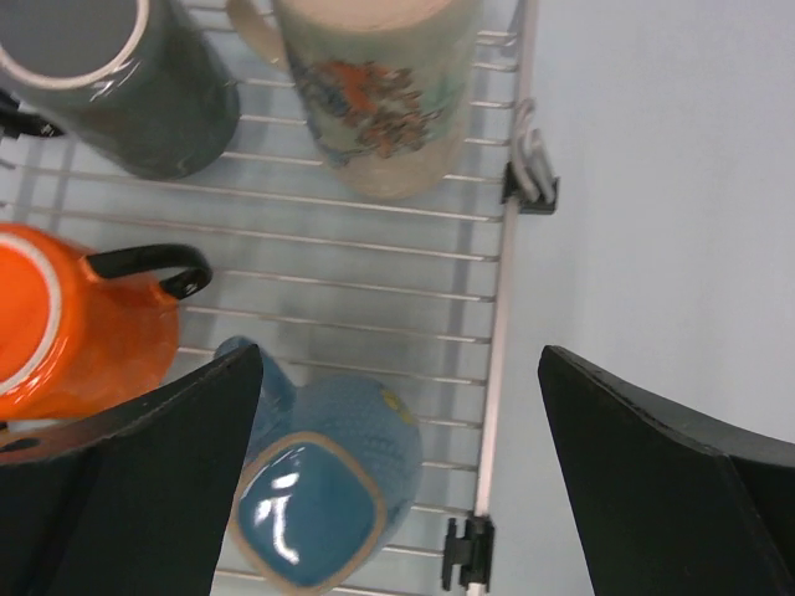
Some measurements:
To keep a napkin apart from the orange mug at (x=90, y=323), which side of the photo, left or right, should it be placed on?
Right
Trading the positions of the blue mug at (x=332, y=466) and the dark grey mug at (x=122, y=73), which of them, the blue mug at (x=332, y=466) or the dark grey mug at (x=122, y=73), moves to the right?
The dark grey mug
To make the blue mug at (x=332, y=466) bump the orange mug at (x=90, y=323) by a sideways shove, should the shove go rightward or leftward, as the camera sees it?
Leftward
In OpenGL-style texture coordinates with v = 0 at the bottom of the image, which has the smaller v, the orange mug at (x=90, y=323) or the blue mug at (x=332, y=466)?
The blue mug
